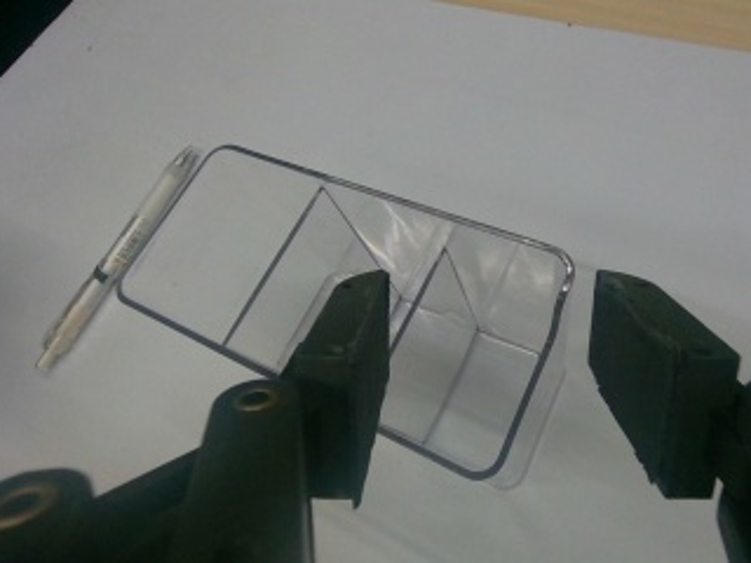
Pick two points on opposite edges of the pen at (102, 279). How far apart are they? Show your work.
Physical span ≈ 15.0 cm
Edges: (38, 369), (195, 150)
Span in pixels = √((195 − 38)² + (369 − 150)²) = 269 px
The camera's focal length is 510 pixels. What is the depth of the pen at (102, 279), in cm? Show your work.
Distance from the camera = focal length × physical span / span in pixels = 510 × 15.0 / 269 = 28.4 cm
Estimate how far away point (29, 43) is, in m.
0.405
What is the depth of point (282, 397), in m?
0.070
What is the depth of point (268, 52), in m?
0.344
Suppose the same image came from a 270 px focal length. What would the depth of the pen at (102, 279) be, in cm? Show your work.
Distance from the camera = focal length × physical span / span in pixels = 270 × 15.0 / 269 = 15.1 cm
